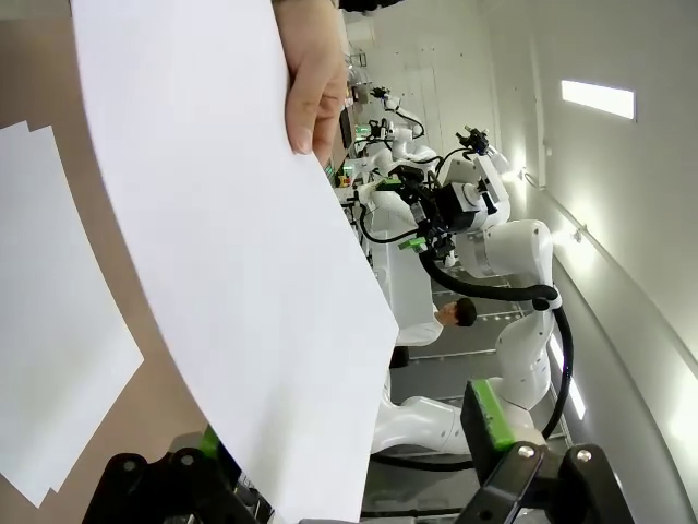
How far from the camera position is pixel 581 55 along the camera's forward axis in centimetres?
241.9

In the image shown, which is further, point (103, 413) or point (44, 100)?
point (103, 413)

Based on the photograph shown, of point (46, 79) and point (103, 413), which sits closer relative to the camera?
point (46, 79)

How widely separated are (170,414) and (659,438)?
9.618ft

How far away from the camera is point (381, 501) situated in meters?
2.639

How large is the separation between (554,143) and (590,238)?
3.339ft

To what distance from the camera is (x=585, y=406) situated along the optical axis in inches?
114.12

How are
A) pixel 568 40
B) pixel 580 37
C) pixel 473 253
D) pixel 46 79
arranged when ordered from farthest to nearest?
pixel 568 40
pixel 580 37
pixel 473 253
pixel 46 79

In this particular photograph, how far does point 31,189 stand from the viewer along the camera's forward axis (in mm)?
283

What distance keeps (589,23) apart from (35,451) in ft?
11.550

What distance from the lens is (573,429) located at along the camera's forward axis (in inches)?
117.82

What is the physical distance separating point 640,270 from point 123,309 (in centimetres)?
292.0

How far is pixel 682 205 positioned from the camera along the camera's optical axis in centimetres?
169.5

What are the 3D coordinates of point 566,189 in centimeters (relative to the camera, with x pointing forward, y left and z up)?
(315.5, -200.8, 69.9)

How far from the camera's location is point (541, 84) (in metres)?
3.201

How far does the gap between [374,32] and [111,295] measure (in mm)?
4318

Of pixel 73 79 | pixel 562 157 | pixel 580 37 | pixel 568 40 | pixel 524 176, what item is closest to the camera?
pixel 73 79

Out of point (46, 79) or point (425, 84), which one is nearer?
point (46, 79)

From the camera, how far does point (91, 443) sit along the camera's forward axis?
0.322 meters

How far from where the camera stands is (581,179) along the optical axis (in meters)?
2.869

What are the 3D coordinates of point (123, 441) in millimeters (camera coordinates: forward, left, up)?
(373, 256, -202)

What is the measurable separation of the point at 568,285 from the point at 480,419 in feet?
12.209

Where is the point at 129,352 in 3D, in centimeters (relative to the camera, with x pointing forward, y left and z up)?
(41.2, 25.6, -10.2)
